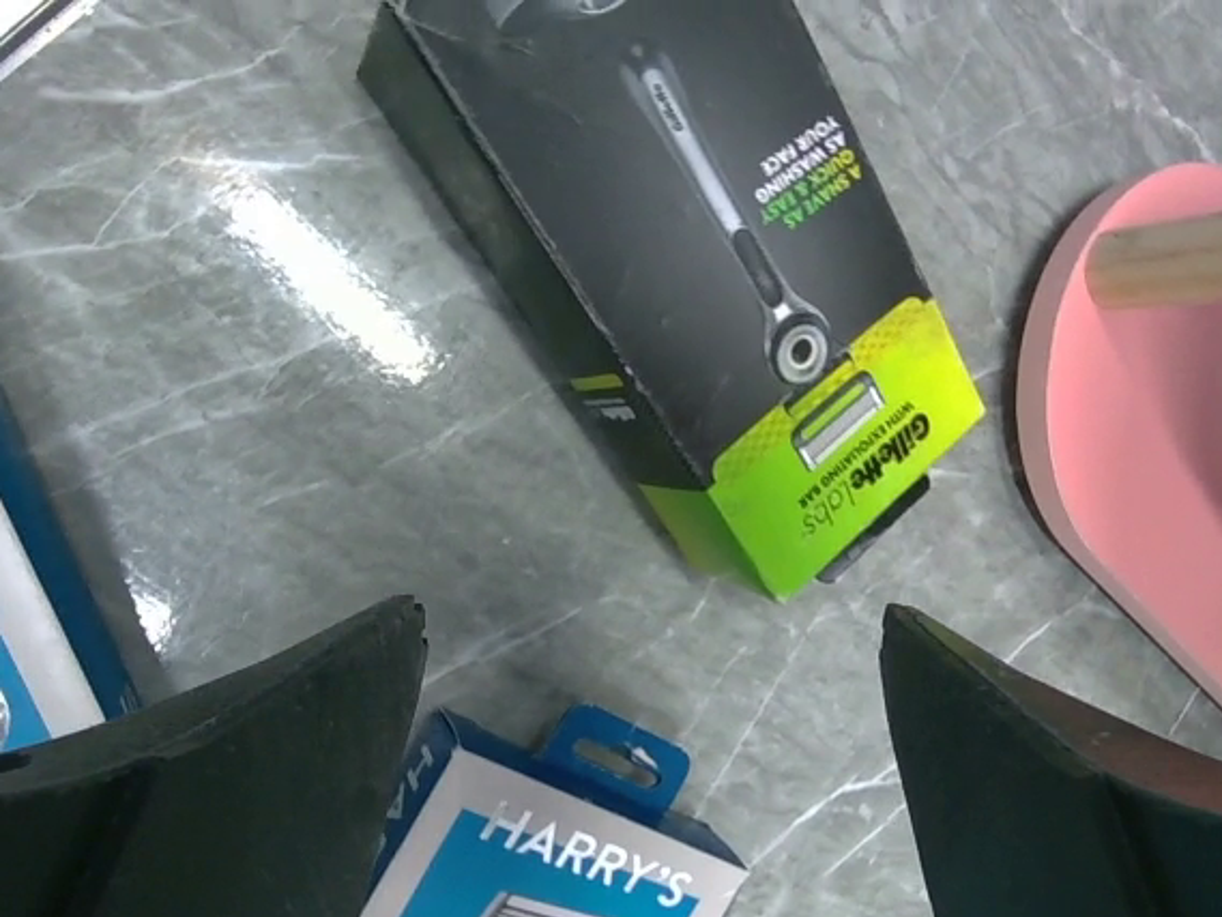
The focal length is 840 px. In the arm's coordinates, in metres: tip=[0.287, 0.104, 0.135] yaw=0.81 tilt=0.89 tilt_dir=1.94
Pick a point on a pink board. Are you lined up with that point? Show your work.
Pink board: pixel (1199, 439)
Going straight down, the gripper lands at: (480, 538)
Gap right in the image ≈ 0.312 m
Gap up in the image ≈ 0.035 m
Image right, in the arm's axes = (cos(yaw), sin(yaw)) = (cos(0.81), sin(0.81)) = (0.689, 0.724)
Image up, in the arm's axes = (-sin(yaw), cos(yaw)) = (-0.724, 0.689)
Move = gap right × image right + gap up × image up = 0.312 × (0.689, 0.724) + 0.035 × (-0.724, 0.689) = (0.190, 0.250) m
Goal = tip + move = (0.287, 0.104) + (0.190, 0.250) = (0.477, 0.354) m
Distance to move = √(0.190² + 0.250²) = 0.314 m
Lined up (within 0.02 m)? 0.314 ≥ 0.02, so no
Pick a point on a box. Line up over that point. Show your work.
Box: pixel (651, 162)
Going straight down, the gripper lands at: (480, 538)
Gap right in the image ≈ 0.030 m
Gap up in the image ≈ 0.102 m
Image right, in the arm's axes = (cos(yaw), sin(yaw)) = (cos(0.81), sin(0.81)) = (0.689, 0.724)
Image up, in the arm's axes = (-sin(yaw), cos(yaw)) = (-0.724, 0.689)
Move = gap right × image right + gap up × image up = 0.030 × (0.689, 0.724) + 0.102 × (-0.724, 0.689) = (-0.053, 0.092) m
Goal = tip + move = (0.287, 0.104) + (-0.053, 0.092) = (0.234, 0.196) m
Distance to move = √((-0.053)² + 0.092²) = 0.106 m
Already lined up (within 0.02 m)? 0.106 ≥ 0.02, so no
